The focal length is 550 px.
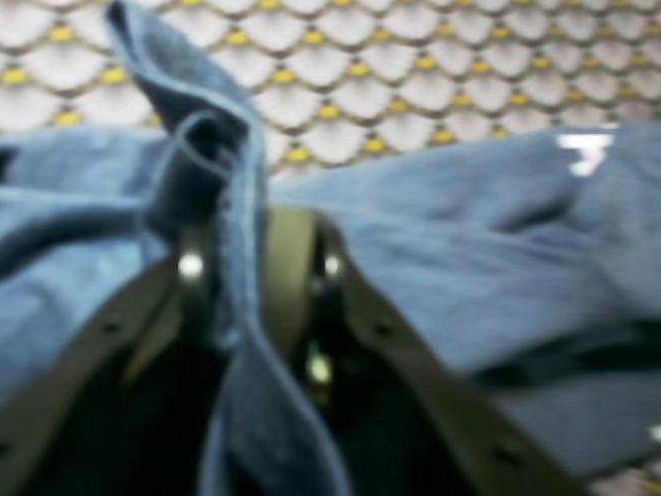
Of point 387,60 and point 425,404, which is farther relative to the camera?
point 387,60

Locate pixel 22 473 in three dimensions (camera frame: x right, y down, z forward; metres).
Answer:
(-0.034, 0.025, 0.055)

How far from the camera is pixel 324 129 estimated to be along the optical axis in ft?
0.817

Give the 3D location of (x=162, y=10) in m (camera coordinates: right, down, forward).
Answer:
(-0.074, -0.103, 0.237)

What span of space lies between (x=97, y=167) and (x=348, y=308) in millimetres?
117

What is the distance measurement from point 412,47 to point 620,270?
5.50 inches

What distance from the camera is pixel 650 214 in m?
0.260

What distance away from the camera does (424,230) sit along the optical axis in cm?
21.6

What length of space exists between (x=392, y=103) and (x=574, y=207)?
0.299ft

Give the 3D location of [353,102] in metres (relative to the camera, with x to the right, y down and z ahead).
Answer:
(0.009, -0.066, 0.260)

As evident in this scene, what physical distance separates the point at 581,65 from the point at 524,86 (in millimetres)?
45

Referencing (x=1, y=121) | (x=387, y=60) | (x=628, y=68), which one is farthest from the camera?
(x=628, y=68)

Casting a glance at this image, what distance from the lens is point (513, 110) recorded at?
295mm

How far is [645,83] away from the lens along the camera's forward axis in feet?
1.122

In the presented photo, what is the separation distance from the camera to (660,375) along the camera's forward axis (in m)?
0.243

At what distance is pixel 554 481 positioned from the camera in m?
0.062

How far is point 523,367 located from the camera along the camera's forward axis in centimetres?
21.6

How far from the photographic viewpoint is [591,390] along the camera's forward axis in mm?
229

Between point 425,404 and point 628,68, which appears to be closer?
point 425,404

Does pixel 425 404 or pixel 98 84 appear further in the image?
pixel 98 84

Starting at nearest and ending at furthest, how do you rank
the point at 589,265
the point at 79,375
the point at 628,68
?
the point at 79,375, the point at 589,265, the point at 628,68

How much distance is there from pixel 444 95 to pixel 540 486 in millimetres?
245
